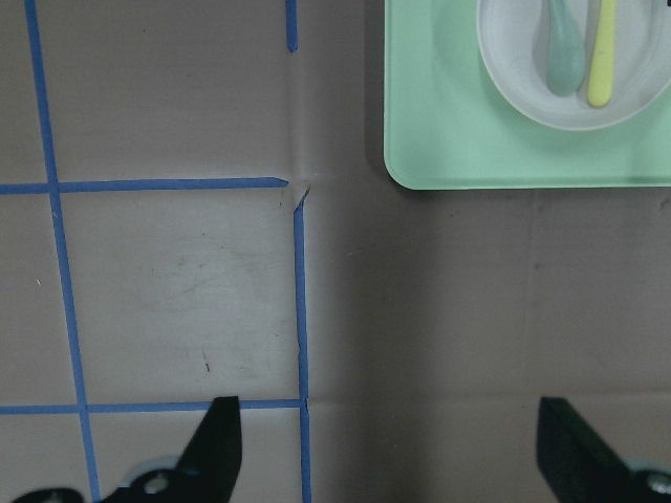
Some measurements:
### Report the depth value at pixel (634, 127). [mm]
Approximately 483 millimeters.

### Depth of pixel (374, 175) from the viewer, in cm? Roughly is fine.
The depth is 48 centimeters.

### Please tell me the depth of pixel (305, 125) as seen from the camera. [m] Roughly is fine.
0.47 meters from the camera.

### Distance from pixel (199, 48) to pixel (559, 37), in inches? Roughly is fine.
It comes to 13 inches.

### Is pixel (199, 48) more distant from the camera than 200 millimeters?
Yes.

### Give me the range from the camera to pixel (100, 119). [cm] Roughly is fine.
Roughly 47 centimeters.

